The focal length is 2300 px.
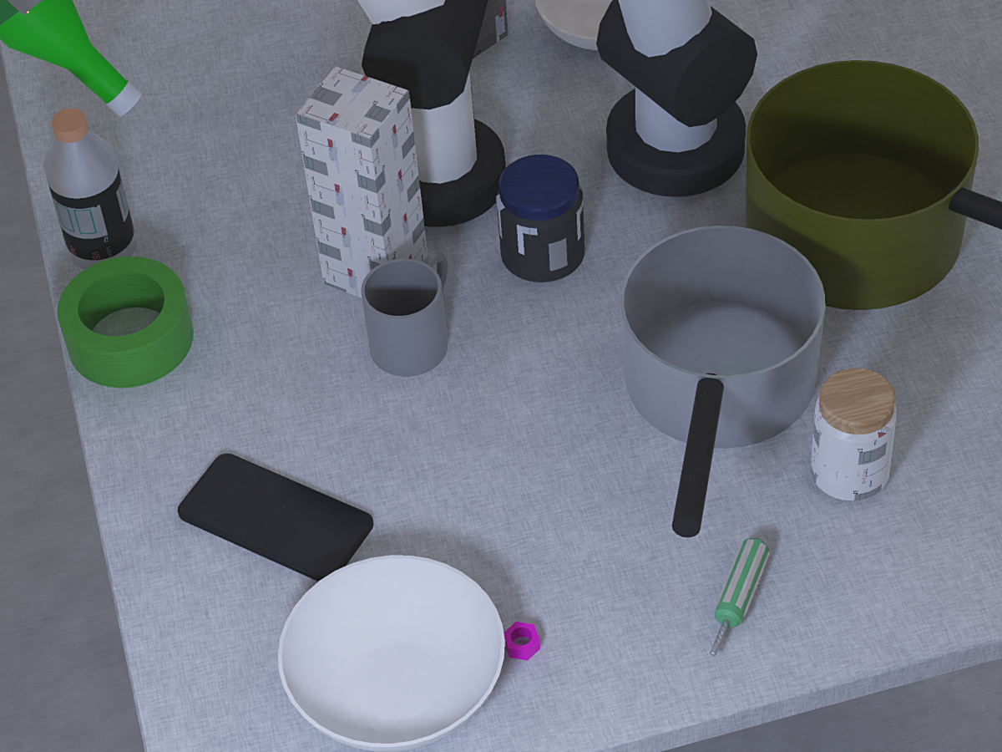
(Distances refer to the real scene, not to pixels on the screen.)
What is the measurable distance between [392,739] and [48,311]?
1291 millimetres

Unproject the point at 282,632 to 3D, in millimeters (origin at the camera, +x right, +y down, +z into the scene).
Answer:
(-169, 198, 1779)

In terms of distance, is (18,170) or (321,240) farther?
(18,170)

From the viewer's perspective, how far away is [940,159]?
6.848 ft

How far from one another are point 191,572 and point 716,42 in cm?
64.2

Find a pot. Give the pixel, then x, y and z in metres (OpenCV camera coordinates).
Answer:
(867,171), at (0.339, -0.189, 2.128)

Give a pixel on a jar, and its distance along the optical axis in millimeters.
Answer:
(540, 218), 2000 millimeters

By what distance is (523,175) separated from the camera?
6.627 feet

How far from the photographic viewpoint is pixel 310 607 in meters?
1.805

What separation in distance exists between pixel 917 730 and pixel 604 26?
0.863m

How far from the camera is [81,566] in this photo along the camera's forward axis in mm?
2641

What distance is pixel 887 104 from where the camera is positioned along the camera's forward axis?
209.0 centimetres

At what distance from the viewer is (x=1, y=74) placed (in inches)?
125.48

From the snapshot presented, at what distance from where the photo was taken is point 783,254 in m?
1.959

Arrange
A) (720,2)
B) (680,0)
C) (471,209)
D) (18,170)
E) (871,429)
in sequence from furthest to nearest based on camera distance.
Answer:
(18,170), (720,2), (471,209), (680,0), (871,429)

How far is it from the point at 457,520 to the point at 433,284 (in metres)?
0.218

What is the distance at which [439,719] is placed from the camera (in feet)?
5.809

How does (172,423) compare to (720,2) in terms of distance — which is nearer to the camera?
(172,423)

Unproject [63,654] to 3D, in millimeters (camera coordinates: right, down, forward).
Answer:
(-487, 310, 2565)
